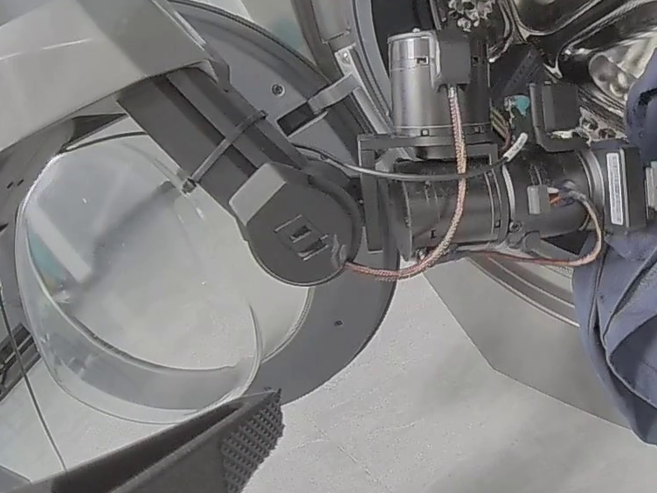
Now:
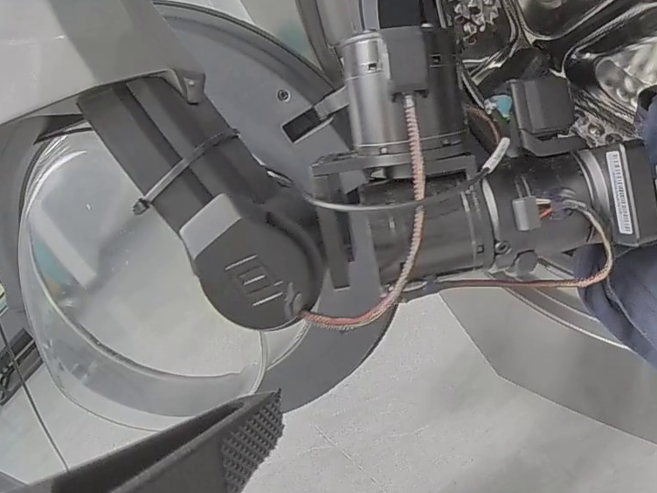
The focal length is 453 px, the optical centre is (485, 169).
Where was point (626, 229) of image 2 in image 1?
[617, 220]
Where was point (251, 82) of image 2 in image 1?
[250, 77]
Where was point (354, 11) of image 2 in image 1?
[347, 7]
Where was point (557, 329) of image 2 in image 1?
[551, 323]
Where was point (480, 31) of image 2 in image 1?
[474, 26]
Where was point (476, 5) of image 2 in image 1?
[470, 1]
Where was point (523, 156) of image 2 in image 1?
moved
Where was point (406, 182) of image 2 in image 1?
moved
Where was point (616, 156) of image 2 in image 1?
moved
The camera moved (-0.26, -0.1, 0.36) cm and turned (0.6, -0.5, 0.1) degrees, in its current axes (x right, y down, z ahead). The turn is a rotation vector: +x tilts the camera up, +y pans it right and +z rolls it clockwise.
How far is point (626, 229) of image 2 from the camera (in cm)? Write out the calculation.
In image 1: (617, 220)
Lens distortion: small
Corrected for the turn = (617, 220) rotated by (-0.6, 0.5, -0.1) degrees = (622, 225)
Shift in x = 622 - 626 = -4 px, too small to triangulate
Depth by eye: about 21.7 cm
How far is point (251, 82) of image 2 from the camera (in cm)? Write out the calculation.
In image 1: (250, 77)
Lens distortion: too large to triangulate
Depth by eye: about 32.5 cm
